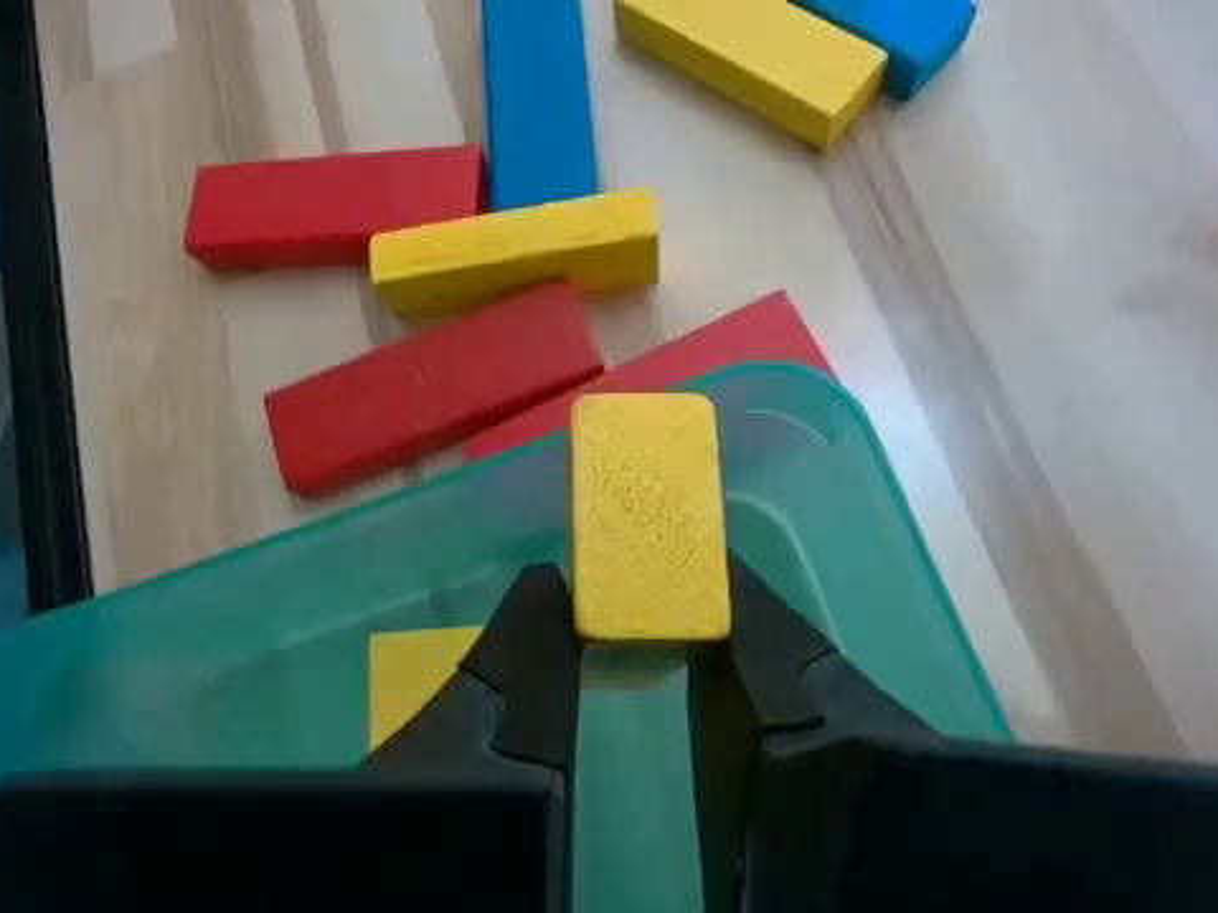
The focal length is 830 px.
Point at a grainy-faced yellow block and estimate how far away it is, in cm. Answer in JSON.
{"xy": [648, 516], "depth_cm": 8.6}
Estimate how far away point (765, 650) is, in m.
0.08
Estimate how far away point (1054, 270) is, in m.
0.20
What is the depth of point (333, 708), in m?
0.18
